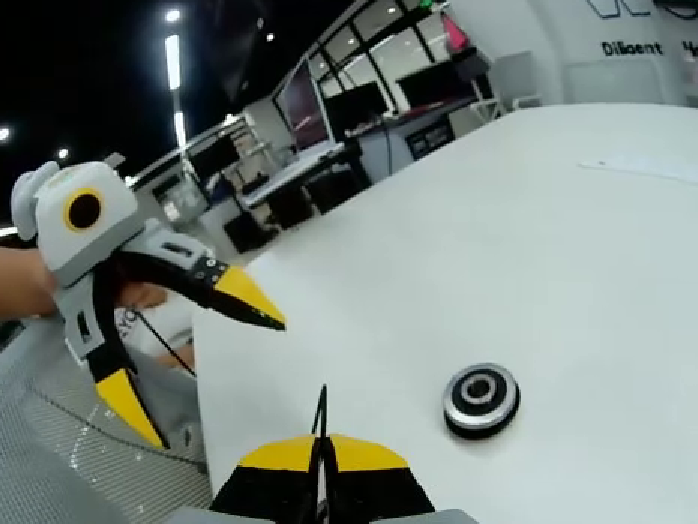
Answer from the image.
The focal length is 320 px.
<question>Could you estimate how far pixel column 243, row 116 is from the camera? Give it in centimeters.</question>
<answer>around 435.0 cm</answer>
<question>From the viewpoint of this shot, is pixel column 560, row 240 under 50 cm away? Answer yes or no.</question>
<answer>yes</answer>
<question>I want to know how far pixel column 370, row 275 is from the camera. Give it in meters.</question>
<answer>around 0.352 m</answer>
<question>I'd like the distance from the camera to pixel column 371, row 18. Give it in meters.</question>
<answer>around 3.052 m</answer>
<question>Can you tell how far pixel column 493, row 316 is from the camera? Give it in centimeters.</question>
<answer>around 21.8 cm</answer>
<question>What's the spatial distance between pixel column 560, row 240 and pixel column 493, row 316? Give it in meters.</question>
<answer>around 0.115 m</answer>
